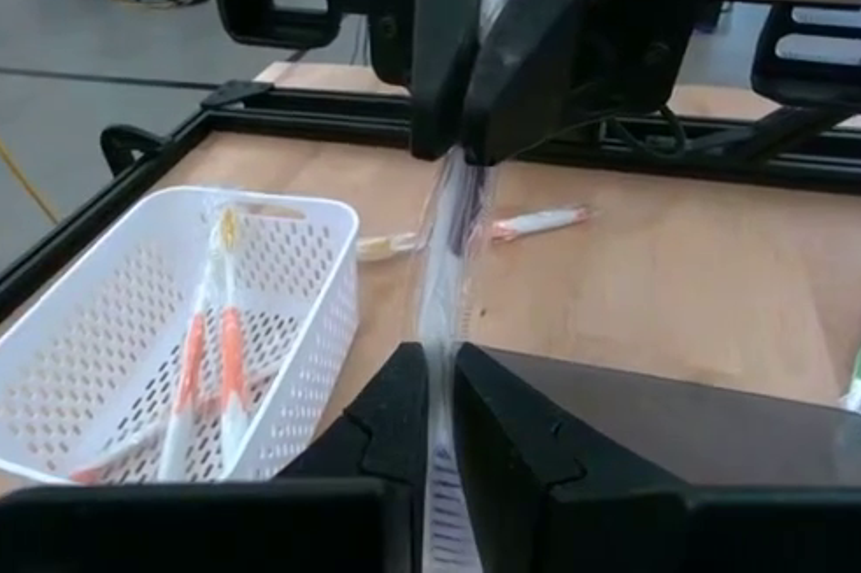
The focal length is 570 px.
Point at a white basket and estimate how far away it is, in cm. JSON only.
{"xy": [151, 354], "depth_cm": 36.4}
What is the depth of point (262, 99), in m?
0.610
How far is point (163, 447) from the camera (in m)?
0.311
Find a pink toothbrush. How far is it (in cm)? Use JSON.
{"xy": [535, 225], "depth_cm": 42.3}
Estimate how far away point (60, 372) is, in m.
0.304
